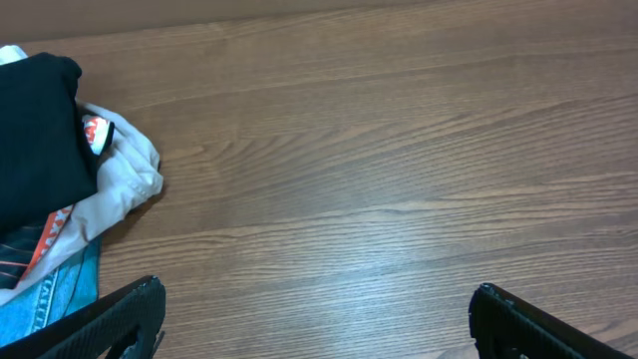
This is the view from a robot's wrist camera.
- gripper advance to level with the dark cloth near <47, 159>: 6.8 inches
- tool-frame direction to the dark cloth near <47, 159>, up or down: down
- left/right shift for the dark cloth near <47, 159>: 8.8 inches to the left
